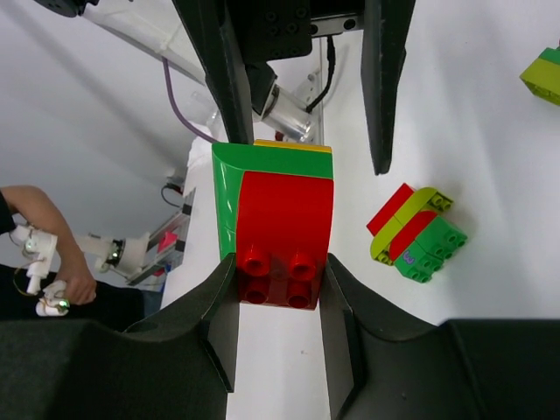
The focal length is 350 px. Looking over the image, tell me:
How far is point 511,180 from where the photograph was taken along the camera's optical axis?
0.992 ft

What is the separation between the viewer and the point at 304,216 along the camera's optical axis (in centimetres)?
11.6

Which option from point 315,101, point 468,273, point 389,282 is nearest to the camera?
point 468,273

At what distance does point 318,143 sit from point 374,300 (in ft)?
1.598

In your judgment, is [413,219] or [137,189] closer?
[413,219]

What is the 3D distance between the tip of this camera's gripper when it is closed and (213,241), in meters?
0.631

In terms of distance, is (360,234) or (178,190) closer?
(360,234)

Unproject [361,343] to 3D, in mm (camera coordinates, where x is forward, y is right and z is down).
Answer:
(69, 15, 26)

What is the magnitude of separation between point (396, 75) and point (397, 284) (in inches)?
10.59

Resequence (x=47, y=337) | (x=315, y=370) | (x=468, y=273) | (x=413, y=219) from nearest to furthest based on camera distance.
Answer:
(x=47, y=337), (x=468, y=273), (x=413, y=219), (x=315, y=370)

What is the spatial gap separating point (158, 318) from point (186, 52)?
1.505 feet

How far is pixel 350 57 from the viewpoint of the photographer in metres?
0.576

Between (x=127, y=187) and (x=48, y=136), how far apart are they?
1.112 feet

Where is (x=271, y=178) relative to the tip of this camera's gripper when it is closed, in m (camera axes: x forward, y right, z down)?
(-0.027, -0.002, -0.034)

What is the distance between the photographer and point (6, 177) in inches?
50.34

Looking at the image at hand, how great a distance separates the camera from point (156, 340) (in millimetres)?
51

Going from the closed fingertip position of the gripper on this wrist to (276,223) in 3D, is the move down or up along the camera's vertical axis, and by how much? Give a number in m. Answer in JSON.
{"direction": "up", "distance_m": 0.018}

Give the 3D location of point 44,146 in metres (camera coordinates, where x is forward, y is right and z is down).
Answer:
(1.193, -0.848, -0.237)

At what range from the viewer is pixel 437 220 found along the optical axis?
1.032 feet

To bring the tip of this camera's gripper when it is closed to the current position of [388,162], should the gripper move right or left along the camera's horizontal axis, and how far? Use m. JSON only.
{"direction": "right", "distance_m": 0.047}

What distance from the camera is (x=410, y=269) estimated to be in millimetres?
321

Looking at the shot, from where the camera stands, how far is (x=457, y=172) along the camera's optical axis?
1.139ft

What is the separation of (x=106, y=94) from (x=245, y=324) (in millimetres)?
904

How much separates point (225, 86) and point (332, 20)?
0.262 ft

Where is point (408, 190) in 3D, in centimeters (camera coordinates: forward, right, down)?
(35.2, 12.5, -2.5)

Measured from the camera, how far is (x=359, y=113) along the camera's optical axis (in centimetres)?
50.8

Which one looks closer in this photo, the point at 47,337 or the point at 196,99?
the point at 47,337
